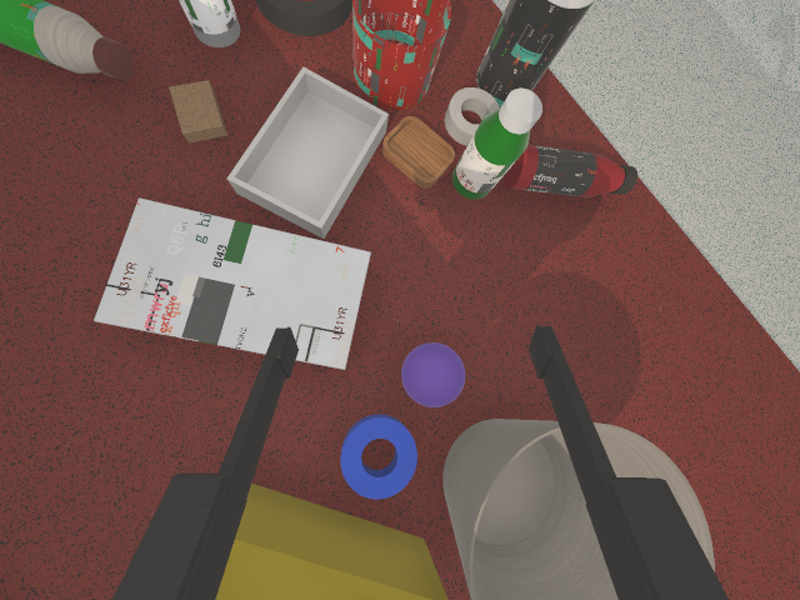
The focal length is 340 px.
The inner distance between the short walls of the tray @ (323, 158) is 12.8 cm.
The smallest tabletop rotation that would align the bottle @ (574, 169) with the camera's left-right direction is 2°.
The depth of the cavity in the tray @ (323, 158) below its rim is 2.4 cm.
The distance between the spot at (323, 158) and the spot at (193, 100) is 13.0 cm.
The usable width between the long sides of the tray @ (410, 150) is 4.5 cm.
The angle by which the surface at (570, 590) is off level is 81°.
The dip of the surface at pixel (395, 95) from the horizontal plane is 88°.
